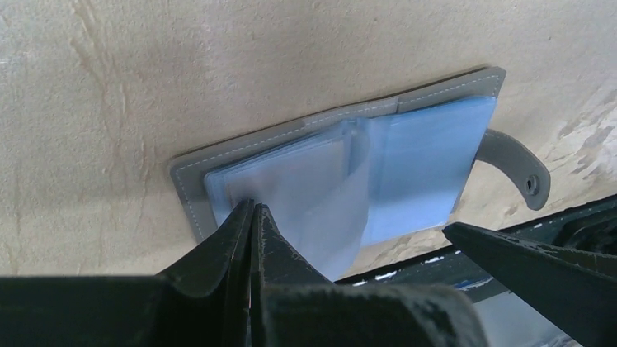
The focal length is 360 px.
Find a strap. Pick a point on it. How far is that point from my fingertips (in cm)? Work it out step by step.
Where the fingertips would meet: at (253, 210), depth ~ 14.8 cm
Strap: at (501, 152), depth ~ 18.5 cm
Ahead = object depth - fingertip depth = 18.5 - 14.8 = 3.7 cm
Right of the fingertips ~ 12.8 cm
Down from the fingertips ~ -2.4 cm
Distance = sqrt(ahead**2 + right**2 + down**2) = sqrt(3.7**2 + 12.8**2 + (-2.4)**2) = 13.5 cm
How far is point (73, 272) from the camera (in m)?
0.160
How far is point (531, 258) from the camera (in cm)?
13.9
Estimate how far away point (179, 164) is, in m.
0.140
